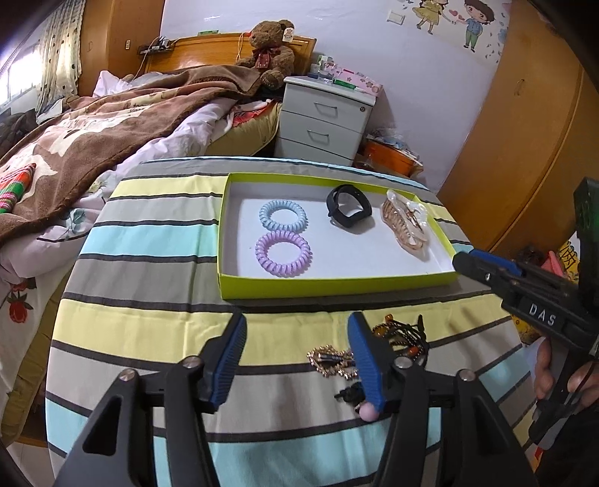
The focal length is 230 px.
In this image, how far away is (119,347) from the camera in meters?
0.134

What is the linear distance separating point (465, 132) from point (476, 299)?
53.31 inches

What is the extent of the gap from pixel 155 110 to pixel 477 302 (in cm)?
106.4

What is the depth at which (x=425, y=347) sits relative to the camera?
0.576ft

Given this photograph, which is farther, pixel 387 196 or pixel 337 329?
pixel 387 196

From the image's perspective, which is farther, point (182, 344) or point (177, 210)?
point (177, 210)

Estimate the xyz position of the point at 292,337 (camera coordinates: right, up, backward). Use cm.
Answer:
(-0.3, -6.4, -17.7)

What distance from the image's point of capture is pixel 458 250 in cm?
30.9

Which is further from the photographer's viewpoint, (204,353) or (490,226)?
(490,226)

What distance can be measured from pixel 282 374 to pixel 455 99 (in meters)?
1.572

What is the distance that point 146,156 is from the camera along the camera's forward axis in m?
0.405

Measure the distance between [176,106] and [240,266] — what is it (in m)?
0.776

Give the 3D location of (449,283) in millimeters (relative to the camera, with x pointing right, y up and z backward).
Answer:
(197, -33, -249)

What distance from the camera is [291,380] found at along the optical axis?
15.5 centimetres

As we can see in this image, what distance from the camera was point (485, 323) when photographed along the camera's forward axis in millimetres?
222

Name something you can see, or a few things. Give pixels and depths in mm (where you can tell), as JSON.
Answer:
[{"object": "gold brooch", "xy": [331, 361], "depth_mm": 167}, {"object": "blue coil hair tie", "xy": [283, 214]}, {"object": "lime-green box lid", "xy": [337, 290], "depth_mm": 199}, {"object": "black wristband", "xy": [349, 205], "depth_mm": 309}, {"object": "brown blanket", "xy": [93, 142]}, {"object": "striped cloth", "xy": [149, 262], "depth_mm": 191}]

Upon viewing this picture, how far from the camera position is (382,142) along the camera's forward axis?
1.118m

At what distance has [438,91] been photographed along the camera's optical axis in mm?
887
